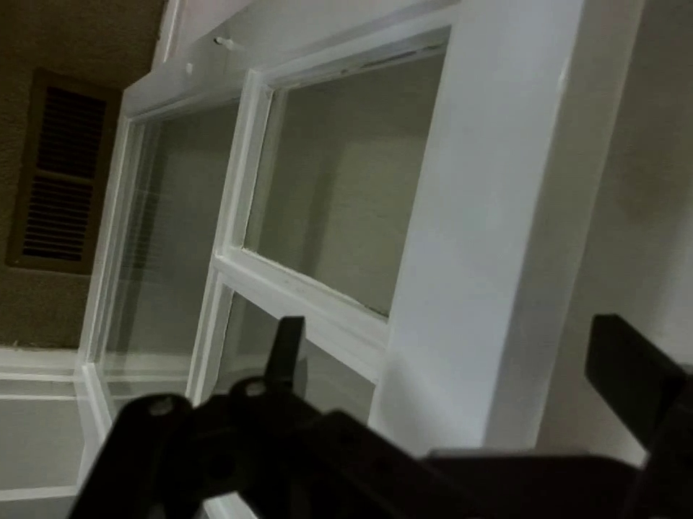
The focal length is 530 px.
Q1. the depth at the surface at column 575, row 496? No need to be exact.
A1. 9 cm

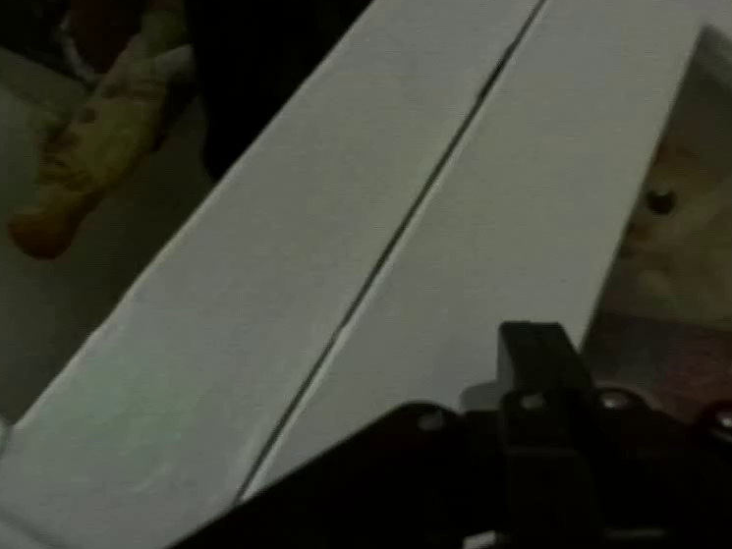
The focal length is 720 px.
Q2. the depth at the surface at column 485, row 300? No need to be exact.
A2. 19 cm

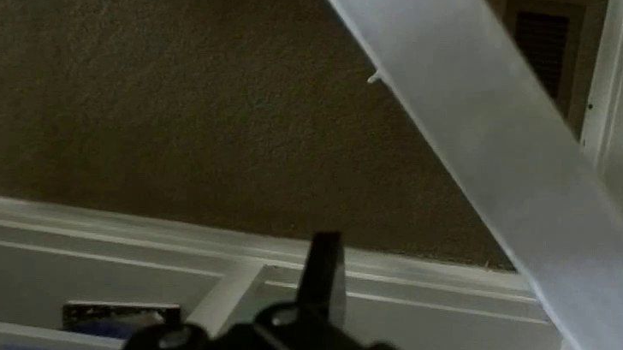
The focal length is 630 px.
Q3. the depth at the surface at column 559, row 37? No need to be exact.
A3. 104 cm

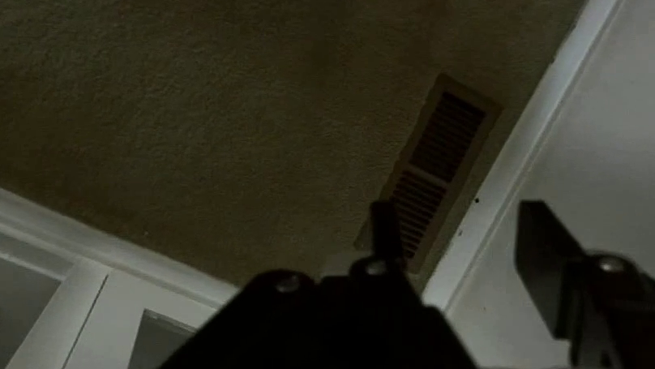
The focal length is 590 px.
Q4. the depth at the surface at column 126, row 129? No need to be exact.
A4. 92 cm

